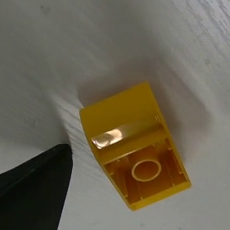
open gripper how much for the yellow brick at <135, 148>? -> 1.2 inches
